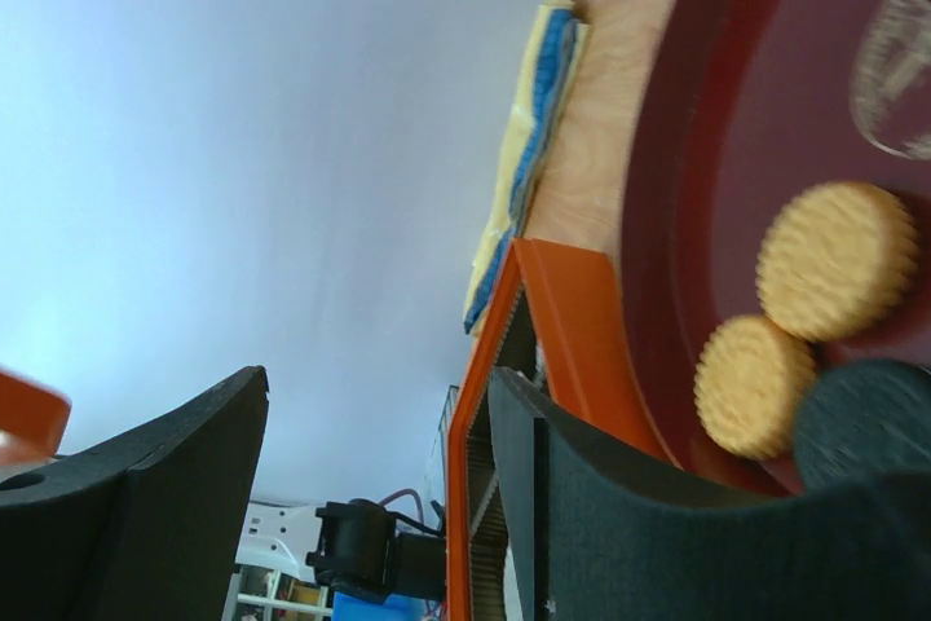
- If this photo were mirrored left to right, would the golden cookie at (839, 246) end up on the left half?
a: yes b: no
- a
- In an unaltered print of this photo, which half, left or right, should you tell a friend to check for the part of the dark red plate at (797, 100)?
a: right b: left
- a
- Seen from the wrist camera, if the arm fetches the golden cookie and brings it back to the gripper's starting point, is the trip out a move to the left?
a: no b: yes
- a
